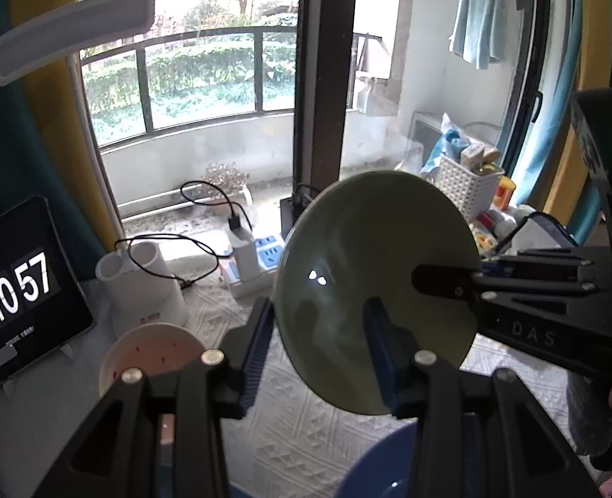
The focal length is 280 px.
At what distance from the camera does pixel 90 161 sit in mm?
234

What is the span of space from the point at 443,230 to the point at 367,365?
0.289ft

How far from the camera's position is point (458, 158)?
402 millimetres

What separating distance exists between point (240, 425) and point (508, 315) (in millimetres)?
250

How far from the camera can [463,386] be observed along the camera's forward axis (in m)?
0.069

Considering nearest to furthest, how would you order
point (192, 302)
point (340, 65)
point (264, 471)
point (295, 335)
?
point (295, 335)
point (264, 471)
point (192, 302)
point (340, 65)

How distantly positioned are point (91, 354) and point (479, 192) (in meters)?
0.627

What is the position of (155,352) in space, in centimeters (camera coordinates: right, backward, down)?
(-15.9, -24.9, 11.1)

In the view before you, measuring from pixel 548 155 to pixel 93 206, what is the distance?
131.6 cm

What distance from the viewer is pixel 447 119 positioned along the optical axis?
416 mm

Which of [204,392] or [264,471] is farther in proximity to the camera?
[264,471]

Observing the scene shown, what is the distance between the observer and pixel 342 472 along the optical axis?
194 millimetres

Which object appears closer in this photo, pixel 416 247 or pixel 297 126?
pixel 416 247

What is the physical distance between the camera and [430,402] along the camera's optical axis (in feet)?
0.200

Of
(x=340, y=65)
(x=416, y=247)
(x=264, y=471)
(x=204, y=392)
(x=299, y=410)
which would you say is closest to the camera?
(x=204, y=392)

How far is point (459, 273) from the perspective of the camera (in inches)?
5.11

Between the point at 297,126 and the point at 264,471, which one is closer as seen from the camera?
the point at 264,471

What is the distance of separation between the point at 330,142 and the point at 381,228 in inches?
14.28

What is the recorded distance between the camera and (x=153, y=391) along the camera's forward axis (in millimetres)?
70

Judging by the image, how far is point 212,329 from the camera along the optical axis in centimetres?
30.9

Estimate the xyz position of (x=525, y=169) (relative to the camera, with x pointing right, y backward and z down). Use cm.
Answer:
(97.0, -91.4, -34.0)

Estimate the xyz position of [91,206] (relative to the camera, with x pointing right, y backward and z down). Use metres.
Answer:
(-0.264, -0.265, -0.047)

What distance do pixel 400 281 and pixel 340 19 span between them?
40.7cm
